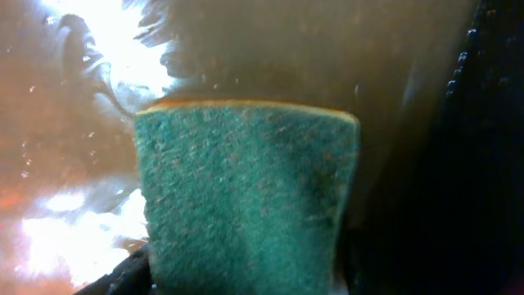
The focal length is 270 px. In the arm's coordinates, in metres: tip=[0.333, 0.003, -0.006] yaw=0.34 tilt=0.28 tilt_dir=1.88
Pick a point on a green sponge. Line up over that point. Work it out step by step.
Green sponge: pixel (246, 197)
Where the gripper would land: (259, 242)
Gap right in the image: about -0.004 m
Gap up in the image: about 0.024 m
Image right, in the arm's axes = (cos(yaw), sin(yaw)) = (cos(0.34), sin(0.34)) = (0.943, 0.333)
Image up, in the arm's axes = (-sin(yaw), cos(yaw)) = (-0.333, 0.943)
Move = gap right * image right + gap up * image up = -0.004 * (0.943, 0.333) + 0.024 * (-0.333, 0.943) = (-0.012, 0.021) m
Target = tip + move = (0.333, 0.003) + (-0.012, 0.021) = (0.321, 0.024) m
Distance to move = sqrt((-0.012)^2 + 0.021^2) = 0.024 m
Lined up before moving (within 0.02 m)? 0.024 >= 0.02, so no
